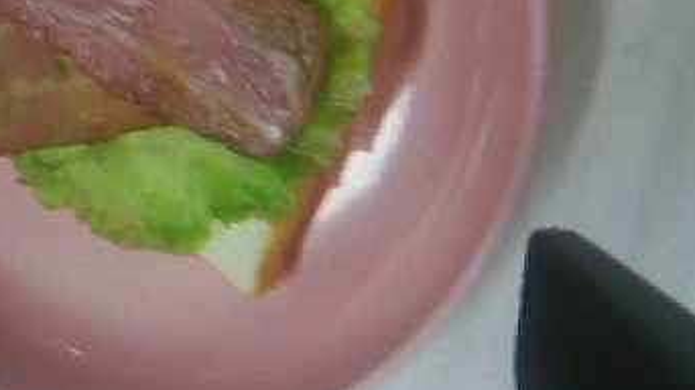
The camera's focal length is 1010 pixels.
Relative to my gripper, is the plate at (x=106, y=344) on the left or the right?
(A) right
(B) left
B
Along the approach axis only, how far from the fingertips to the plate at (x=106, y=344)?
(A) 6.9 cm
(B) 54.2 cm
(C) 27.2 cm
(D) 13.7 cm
D
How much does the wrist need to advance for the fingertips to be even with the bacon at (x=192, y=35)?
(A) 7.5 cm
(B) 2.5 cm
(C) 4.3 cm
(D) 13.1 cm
D
